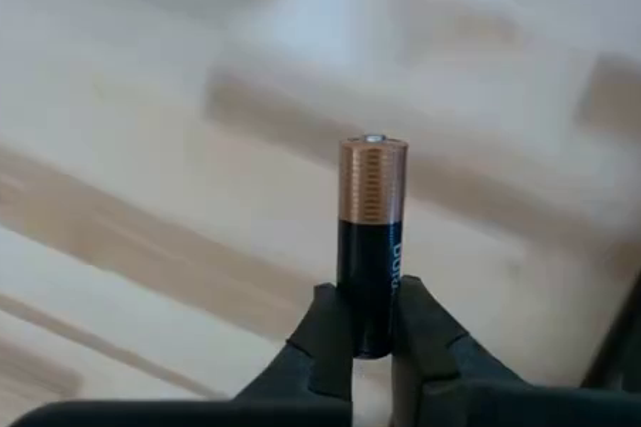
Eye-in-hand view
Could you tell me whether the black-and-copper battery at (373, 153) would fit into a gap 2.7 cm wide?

yes

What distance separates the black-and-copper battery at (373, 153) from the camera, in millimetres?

approximately 91 mm

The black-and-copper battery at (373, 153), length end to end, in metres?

approximately 0.043 m

